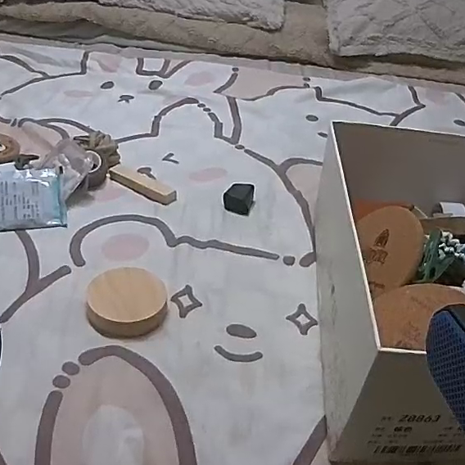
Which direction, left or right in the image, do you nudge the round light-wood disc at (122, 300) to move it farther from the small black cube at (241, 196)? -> left
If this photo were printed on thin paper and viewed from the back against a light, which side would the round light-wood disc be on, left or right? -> right
